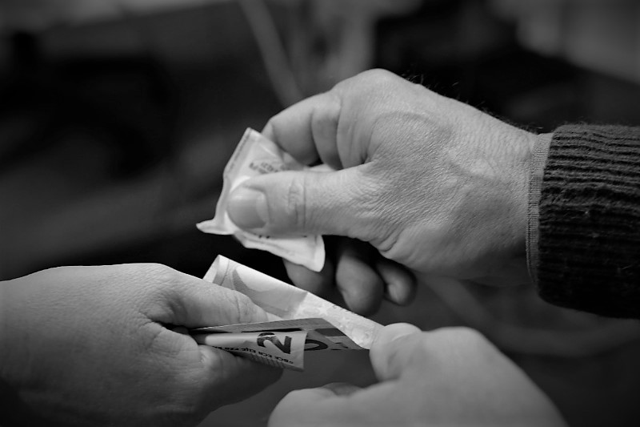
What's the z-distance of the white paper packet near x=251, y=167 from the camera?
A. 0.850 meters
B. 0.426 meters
B
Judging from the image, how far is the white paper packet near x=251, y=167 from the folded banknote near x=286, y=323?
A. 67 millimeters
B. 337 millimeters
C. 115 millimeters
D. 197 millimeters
C
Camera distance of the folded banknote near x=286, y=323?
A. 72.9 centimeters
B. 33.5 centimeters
B
